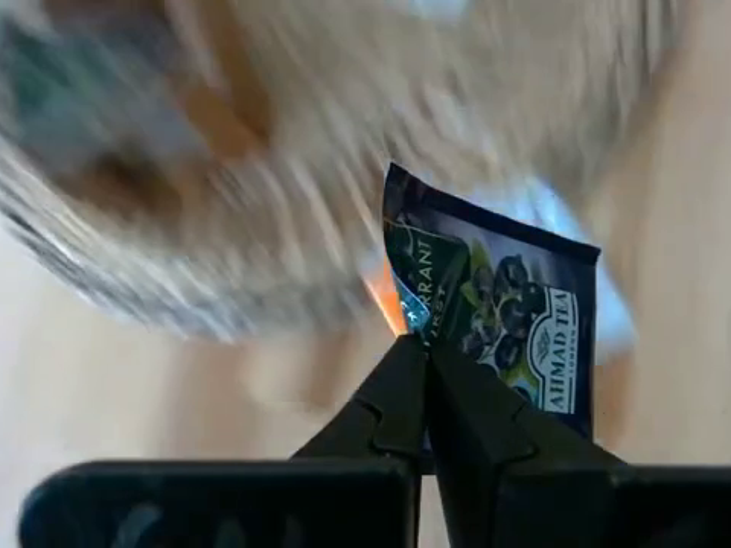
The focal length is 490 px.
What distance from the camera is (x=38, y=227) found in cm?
25.5

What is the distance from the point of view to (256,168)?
22.5 centimetres

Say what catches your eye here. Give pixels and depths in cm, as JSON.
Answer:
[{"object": "dark tea sachet", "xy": [507, 305], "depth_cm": 11.7}]

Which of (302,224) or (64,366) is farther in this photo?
(64,366)

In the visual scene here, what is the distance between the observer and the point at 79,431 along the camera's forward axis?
0.759ft

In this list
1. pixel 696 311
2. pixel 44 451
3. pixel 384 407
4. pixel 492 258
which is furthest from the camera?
pixel 44 451

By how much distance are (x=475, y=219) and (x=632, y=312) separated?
0.092m

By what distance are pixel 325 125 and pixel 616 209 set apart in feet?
0.411

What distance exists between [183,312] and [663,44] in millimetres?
228

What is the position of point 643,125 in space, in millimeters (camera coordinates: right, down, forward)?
(108, -58, 186)

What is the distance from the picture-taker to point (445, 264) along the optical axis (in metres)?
0.112

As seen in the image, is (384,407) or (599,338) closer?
(384,407)

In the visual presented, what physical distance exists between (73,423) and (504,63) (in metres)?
0.251

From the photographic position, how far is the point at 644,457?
6.44 inches

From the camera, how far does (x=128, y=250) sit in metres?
0.237

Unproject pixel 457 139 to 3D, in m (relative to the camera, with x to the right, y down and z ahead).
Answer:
(0.038, -0.055, 0.201)

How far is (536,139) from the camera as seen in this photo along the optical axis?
19.2cm

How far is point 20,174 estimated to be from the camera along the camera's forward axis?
0.267m
